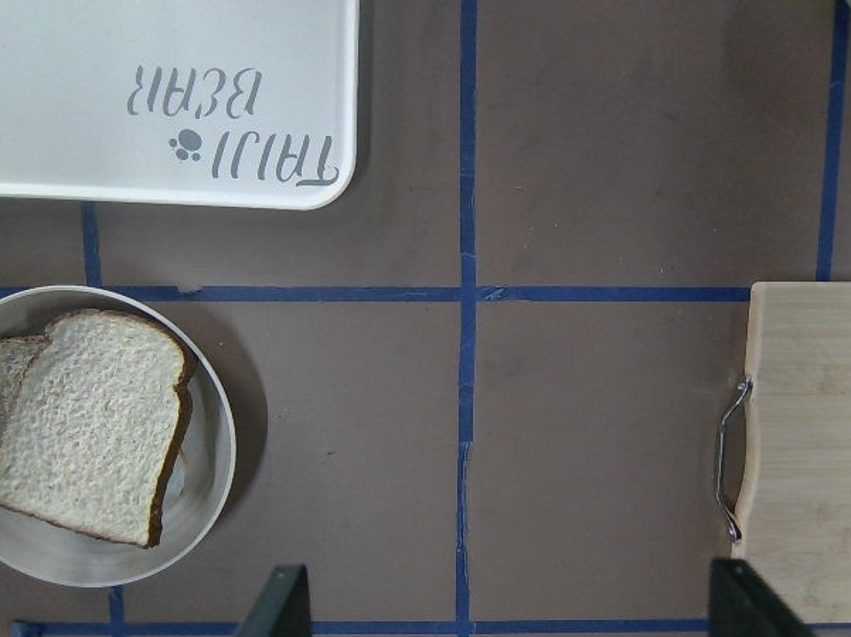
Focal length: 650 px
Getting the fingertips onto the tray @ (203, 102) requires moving 17.3 cm to the left, 18.4 cm up and 27.1 cm forward.
